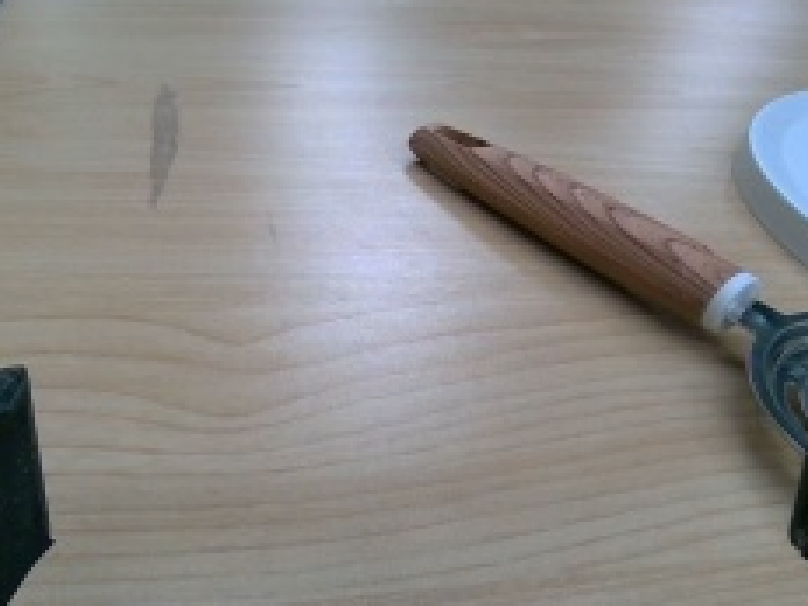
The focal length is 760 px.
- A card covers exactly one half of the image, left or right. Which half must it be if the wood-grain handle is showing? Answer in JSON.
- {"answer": "left"}
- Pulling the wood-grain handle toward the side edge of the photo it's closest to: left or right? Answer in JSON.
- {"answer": "right"}
